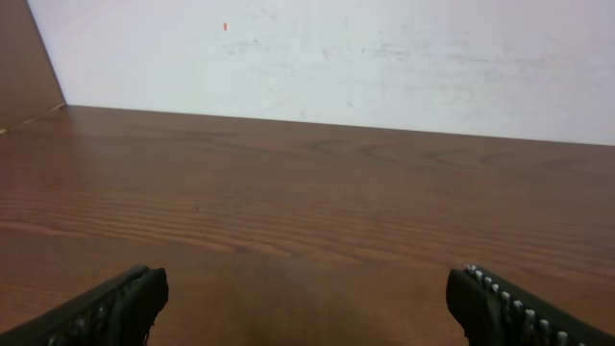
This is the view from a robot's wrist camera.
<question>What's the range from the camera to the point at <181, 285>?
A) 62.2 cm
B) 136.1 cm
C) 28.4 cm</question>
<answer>C</answer>
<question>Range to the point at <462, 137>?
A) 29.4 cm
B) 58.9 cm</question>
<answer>B</answer>
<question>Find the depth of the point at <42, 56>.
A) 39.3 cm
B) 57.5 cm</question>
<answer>B</answer>
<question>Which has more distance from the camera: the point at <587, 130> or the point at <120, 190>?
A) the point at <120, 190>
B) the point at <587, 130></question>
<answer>B</answer>
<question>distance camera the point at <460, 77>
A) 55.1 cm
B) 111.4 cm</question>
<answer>A</answer>
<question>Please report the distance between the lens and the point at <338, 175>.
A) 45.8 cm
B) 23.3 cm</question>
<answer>A</answer>
